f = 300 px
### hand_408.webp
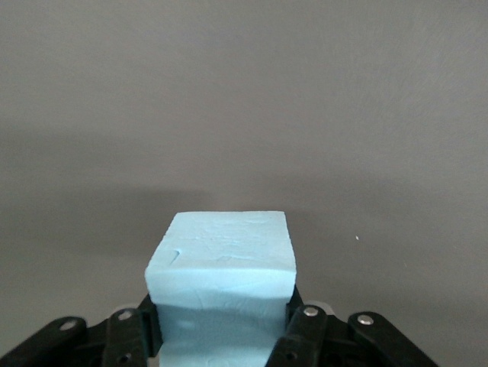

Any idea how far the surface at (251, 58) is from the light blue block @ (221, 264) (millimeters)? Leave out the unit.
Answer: 201
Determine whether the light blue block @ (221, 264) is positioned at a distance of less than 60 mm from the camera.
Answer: no
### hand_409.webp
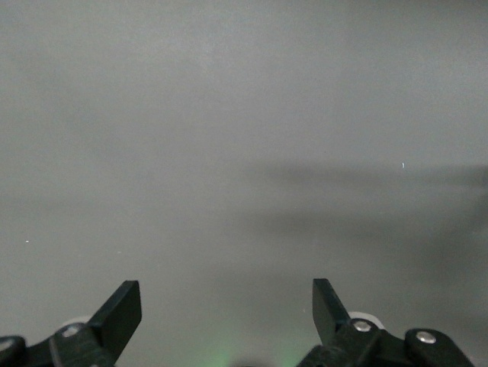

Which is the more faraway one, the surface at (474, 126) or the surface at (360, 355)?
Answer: surface at (474, 126)
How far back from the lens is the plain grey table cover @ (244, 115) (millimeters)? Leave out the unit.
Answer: 493
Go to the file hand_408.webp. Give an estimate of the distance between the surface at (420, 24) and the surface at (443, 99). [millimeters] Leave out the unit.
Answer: 69
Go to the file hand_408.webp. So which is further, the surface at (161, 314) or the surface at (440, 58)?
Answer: surface at (440, 58)
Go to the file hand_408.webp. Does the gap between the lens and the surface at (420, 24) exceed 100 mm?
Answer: yes
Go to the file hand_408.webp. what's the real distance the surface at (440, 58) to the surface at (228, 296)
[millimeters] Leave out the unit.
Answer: 277
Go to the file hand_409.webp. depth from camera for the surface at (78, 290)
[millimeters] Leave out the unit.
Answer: 620
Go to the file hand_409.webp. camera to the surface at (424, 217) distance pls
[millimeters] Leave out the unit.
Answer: 526
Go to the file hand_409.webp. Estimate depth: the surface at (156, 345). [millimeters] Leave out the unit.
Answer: 653
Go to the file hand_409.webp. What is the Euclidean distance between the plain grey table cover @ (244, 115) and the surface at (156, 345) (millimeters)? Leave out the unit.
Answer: 535
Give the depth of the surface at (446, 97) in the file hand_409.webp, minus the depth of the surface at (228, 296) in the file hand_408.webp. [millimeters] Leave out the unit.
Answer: 341
